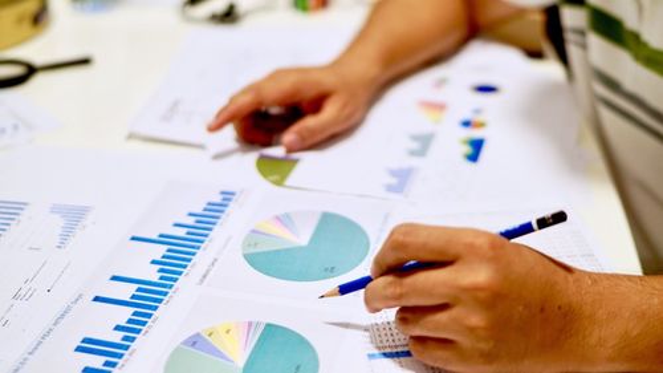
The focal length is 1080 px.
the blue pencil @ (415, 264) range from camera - 61 cm
